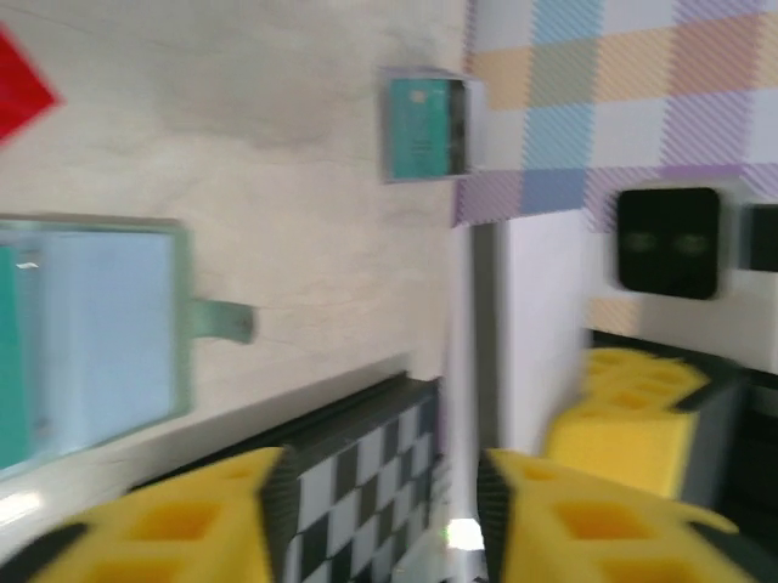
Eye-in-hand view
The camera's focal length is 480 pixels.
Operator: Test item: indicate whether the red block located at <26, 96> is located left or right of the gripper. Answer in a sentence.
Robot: Pretty sure it's left.
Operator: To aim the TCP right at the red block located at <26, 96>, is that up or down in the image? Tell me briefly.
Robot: Looks like up.
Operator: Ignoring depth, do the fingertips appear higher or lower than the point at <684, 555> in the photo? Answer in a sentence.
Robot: The fingertips are higher in the photo.
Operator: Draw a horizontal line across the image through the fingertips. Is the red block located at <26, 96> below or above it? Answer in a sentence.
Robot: In the image, the red block located at <26, 96> is above the fingertips.
